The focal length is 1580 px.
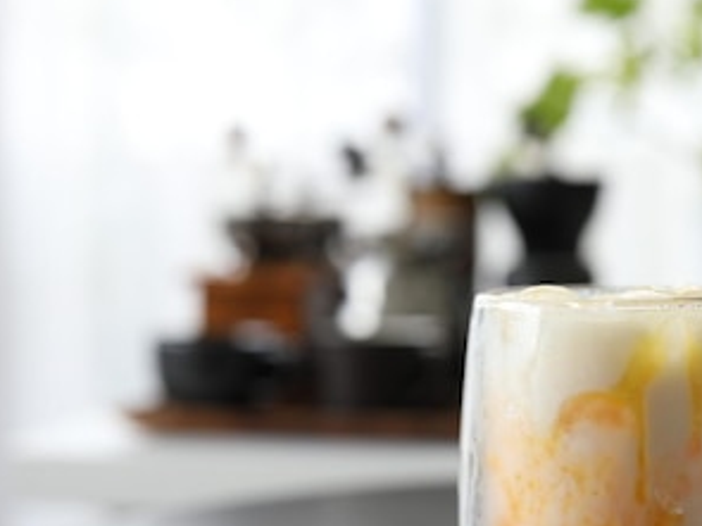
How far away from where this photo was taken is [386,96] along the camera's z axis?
3053 mm

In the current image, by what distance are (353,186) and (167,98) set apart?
59 centimetres

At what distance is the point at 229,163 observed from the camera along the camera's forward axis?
2200 millimetres

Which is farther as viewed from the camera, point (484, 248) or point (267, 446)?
point (484, 248)

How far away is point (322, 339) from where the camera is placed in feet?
6.81

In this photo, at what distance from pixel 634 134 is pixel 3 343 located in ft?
3.97

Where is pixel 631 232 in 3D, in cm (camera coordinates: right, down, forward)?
(52, -6, 287)

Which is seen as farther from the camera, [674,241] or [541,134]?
[674,241]

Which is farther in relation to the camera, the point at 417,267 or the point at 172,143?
the point at 172,143

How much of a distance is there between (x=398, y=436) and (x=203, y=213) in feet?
3.54

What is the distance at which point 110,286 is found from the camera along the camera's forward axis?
2992 mm

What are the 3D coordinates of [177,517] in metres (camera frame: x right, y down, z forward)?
(-0.12, 0.17, 1.07)

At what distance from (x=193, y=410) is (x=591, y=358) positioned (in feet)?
4.91

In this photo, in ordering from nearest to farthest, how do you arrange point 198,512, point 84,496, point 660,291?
1. point 660,291
2. point 198,512
3. point 84,496

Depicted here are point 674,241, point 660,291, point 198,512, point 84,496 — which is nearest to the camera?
point 660,291

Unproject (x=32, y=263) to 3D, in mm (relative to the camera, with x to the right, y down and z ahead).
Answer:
(-582, 0, 2951)

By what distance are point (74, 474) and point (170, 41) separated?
1252mm

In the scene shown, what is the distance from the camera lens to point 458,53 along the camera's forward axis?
120 inches

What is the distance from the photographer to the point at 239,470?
191 centimetres

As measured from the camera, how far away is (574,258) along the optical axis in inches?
83.0

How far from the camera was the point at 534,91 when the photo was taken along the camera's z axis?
9.54 feet

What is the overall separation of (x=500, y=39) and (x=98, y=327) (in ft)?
3.05

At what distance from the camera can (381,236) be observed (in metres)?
2.16
